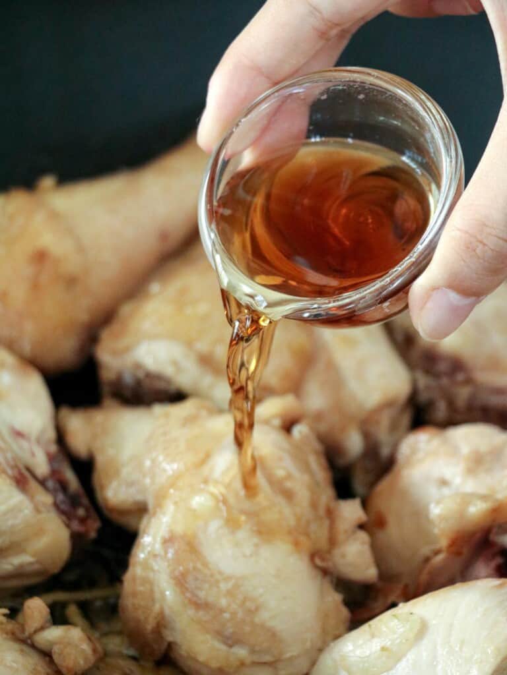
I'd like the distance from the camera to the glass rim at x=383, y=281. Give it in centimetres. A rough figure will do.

around 28 cm

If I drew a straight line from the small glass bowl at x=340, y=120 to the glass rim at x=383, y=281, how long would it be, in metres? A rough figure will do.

around 0.06 m

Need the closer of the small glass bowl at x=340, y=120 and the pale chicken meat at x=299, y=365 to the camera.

the small glass bowl

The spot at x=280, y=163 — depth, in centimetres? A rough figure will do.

around 32 cm

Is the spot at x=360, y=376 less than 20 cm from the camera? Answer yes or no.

no

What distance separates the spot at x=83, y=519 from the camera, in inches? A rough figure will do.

around 14 in

